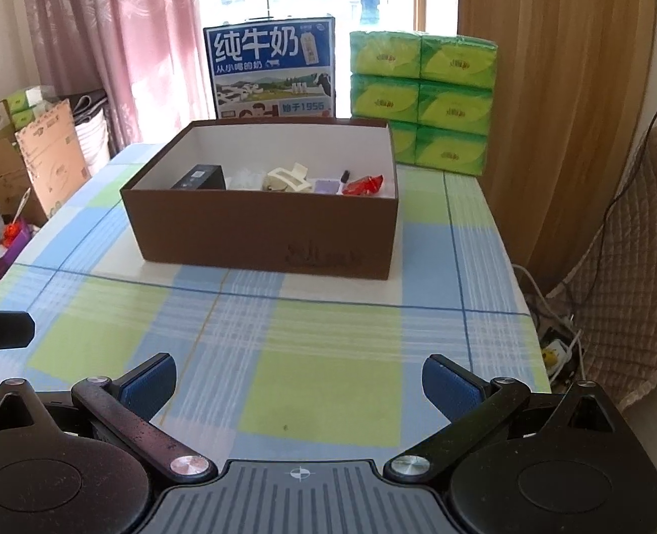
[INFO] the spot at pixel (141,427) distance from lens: 0.065 metres
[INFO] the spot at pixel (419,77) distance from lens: 0.586 metres
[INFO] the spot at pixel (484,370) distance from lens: 0.363 metres
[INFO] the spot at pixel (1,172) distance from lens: 0.920 metres
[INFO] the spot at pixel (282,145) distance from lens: 0.612 metres
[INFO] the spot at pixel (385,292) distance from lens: 0.452 metres
